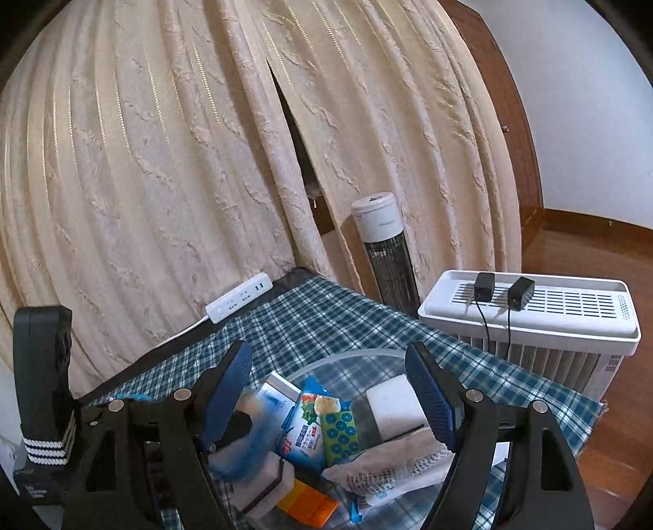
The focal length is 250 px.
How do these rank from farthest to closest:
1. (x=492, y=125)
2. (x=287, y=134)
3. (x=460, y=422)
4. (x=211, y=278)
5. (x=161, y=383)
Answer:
(x=492, y=125) → (x=211, y=278) → (x=287, y=134) → (x=161, y=383) → (x=460, y=422)

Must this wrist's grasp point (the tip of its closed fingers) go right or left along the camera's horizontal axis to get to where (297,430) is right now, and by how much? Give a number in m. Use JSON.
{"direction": "left", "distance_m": 0.028}

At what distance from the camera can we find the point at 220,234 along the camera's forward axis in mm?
577

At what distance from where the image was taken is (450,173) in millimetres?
810

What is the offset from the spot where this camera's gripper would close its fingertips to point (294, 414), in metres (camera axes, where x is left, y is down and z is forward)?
(0.032, 0.095, 0.083)

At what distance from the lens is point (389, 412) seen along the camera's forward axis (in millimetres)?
197

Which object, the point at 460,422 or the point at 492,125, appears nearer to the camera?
the point at 460,422

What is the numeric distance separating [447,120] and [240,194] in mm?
773

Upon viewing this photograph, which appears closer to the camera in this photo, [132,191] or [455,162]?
[132,191]

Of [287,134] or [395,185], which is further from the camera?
[395,185]

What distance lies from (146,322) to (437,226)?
0.956 metres

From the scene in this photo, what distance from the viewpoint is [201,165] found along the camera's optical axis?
0.496 metres

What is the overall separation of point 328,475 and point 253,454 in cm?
6.1

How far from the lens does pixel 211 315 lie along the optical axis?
0.577 metres

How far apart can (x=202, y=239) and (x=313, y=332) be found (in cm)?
37.3

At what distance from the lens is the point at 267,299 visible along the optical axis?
599mm

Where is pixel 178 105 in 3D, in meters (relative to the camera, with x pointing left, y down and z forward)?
(0.365, -0.418, 0.425)

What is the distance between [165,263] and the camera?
20.81 inches

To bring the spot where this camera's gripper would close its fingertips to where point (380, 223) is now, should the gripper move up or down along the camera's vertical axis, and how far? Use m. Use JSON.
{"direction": "up", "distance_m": 0.165}

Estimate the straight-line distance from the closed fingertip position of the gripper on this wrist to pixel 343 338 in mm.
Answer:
237

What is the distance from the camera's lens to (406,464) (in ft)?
0.403

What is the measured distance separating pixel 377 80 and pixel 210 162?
22.45 inches

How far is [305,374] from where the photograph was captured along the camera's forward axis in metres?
0.280

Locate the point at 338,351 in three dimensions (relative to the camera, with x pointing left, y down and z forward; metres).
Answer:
(-0.016, 0.104, 0.340)

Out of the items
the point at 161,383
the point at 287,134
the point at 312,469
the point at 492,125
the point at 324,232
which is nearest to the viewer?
the point at 312,469

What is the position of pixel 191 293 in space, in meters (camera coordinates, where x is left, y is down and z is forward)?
(0.351, 0.043, 0.580)

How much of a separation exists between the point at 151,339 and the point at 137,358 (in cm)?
8.9
